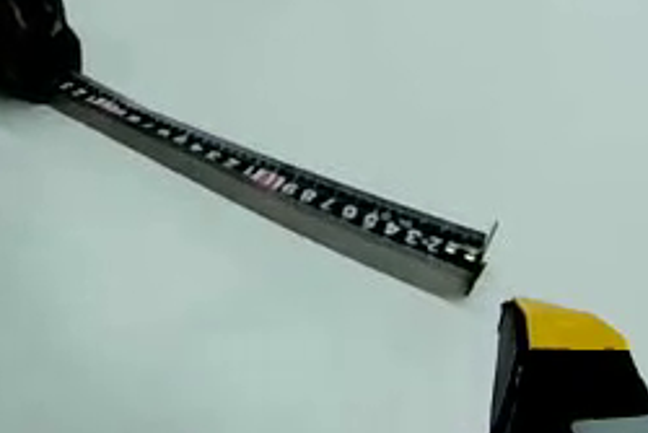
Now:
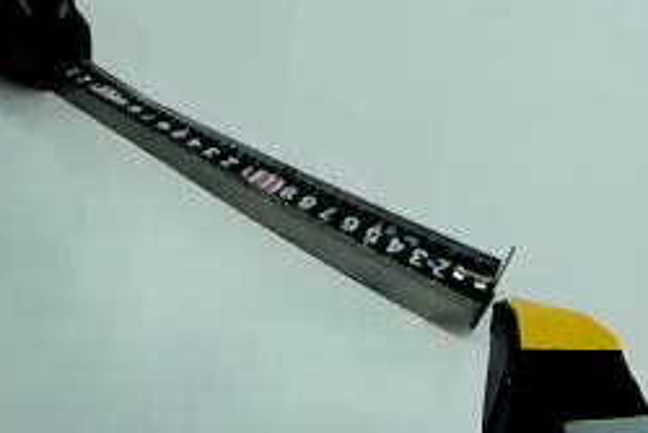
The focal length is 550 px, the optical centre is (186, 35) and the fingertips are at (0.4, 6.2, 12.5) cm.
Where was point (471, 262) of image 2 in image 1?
[460, 238]
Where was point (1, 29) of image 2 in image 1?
out of view
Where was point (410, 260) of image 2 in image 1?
[406, 240]
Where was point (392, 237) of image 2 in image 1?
[388, 221]
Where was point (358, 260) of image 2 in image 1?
[359, 243]
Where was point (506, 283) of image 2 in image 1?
[493, 257]
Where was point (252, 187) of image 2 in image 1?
[255, 185]
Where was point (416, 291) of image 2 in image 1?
[412, 267]
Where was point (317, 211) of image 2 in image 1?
[318, 202]
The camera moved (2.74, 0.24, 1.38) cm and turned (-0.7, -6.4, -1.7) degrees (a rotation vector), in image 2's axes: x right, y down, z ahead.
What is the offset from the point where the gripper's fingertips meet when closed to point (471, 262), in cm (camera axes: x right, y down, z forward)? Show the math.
Match in image 1: (460, 238)
Lens distortion: significant, but it mostly cancels in the depth
Without the rotation = (460, 238) rotated by (0.7, 6.4, 1.7) degrees = (533, 253)
Parallax in x = 533 - 471 = 62 px
Pixels from centre = 533 - 186 = 347 px
Depth = (focal length * move right - pixels from centre * move ahead) / parallax = (550 * 2.74 - 347 * 1.38) / 62 = (1507 - 478.86) / 62 = 1028.14 / 62 = 16.6 cm
Right of the camera: about 10.2 cm
Down from the camera: about 8.1 cm
Offset = (right, down, depth) - fingertips = (10.2, 8.1, 16.6) - (0.4, 6.2, 12.5) = (9.8, 1.9, 4.1) cm
Between the fingers? no
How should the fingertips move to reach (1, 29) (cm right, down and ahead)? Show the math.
Match in image 1: out of view, so can't triangulate
Depth by eye: about 29.3 cm
Right of the camera: about -10.3 cm
Down from the camera: about -0.3 cm
Offset = (right, down, depth) - fingertips = (-10.3, -0.3, 29.3) - (0.4, 6.2, 12.5) = (-10.7, -6.5, 16.8) cm
Between the fingers? no
